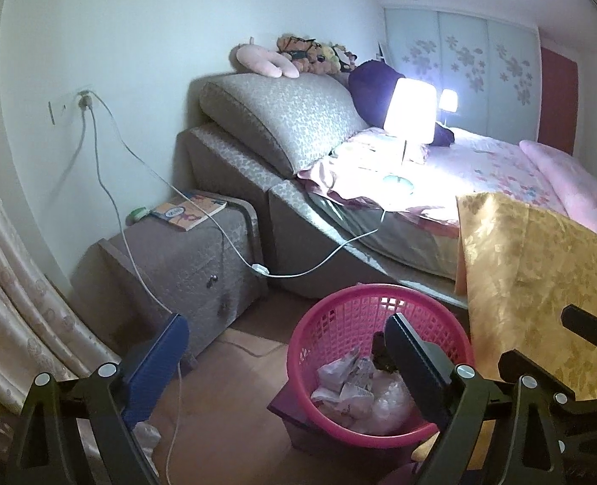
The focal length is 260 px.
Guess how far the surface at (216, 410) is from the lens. 67.0 cm
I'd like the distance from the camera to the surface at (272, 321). 97.0 cm
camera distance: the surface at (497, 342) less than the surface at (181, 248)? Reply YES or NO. YES
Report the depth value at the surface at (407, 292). 31.7 cm
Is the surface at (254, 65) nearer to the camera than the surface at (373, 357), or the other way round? The surface at (373, 357)
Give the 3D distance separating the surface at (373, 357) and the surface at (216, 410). 61.0 cm
